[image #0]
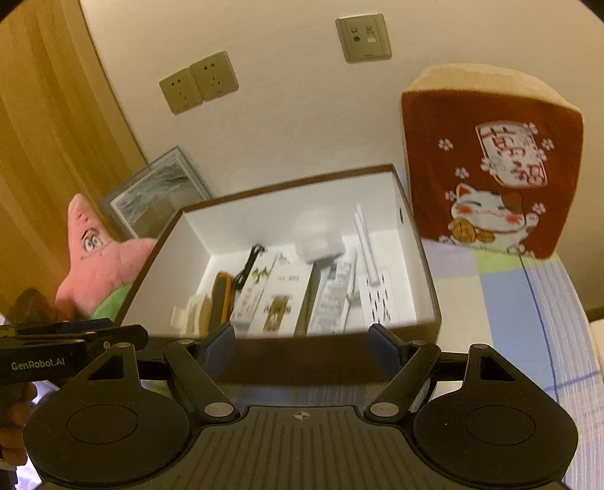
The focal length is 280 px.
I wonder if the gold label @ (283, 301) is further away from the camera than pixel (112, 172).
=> no
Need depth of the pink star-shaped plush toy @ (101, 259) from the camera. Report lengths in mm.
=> 370
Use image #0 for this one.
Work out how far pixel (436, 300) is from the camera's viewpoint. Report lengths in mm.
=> 191
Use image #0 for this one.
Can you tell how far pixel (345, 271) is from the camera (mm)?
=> 364
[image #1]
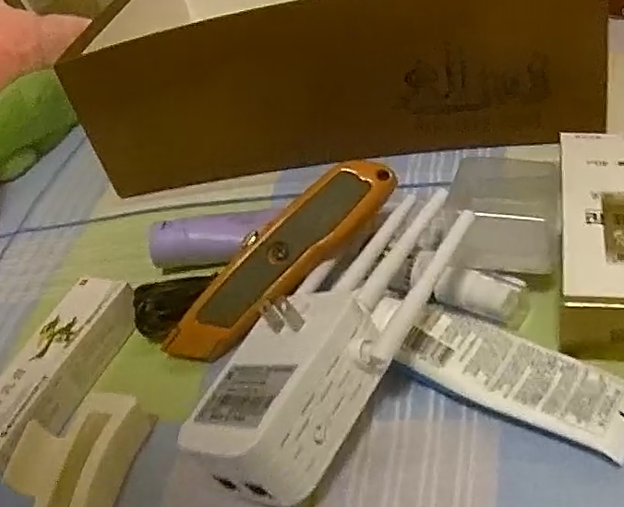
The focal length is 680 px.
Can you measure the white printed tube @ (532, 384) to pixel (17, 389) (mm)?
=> 259
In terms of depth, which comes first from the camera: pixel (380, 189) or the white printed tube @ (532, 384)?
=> white printed tube @ (532, 384)
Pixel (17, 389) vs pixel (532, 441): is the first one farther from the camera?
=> yes
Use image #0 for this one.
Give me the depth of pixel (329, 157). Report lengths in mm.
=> 550
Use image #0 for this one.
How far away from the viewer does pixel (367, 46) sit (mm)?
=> 373
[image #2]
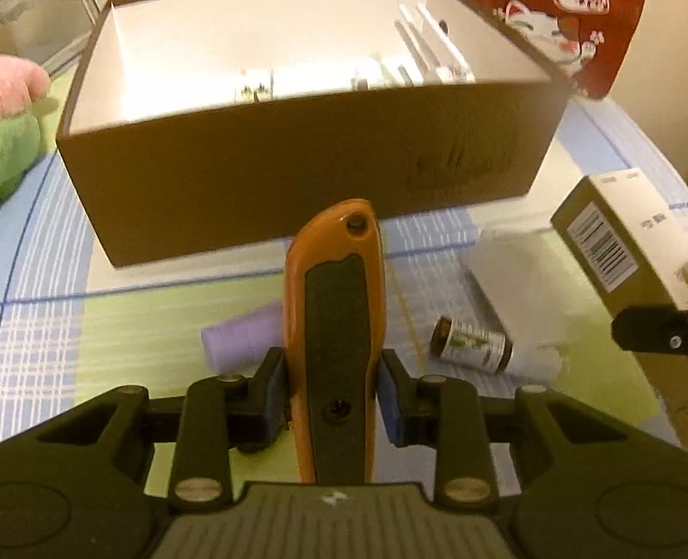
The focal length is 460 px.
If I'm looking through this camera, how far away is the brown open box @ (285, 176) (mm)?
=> 272
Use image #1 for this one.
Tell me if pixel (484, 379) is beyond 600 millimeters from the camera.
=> no
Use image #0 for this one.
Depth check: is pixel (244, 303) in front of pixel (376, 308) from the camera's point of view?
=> no
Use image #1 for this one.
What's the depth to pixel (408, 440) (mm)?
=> 287
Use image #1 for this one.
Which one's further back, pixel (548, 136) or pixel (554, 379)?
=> pixel (548, 136)
